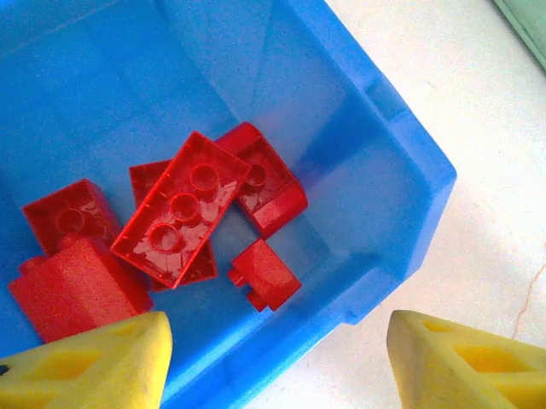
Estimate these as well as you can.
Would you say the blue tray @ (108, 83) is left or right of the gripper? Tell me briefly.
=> Should be left.
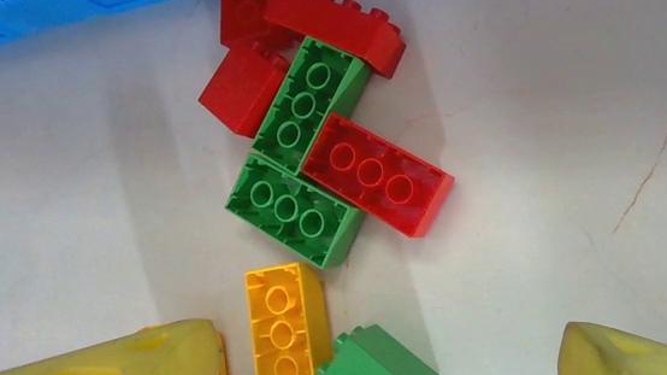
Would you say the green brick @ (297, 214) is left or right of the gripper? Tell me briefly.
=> Should be left.
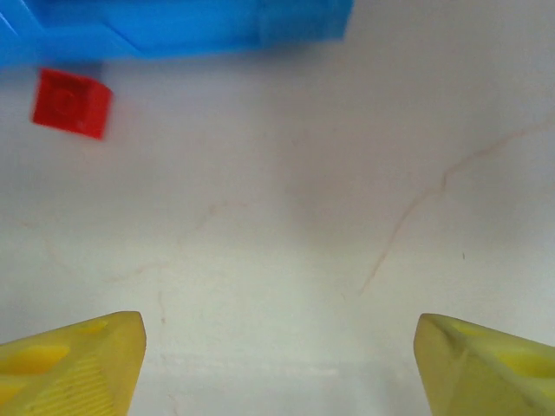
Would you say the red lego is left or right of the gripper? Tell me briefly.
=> Should be left.
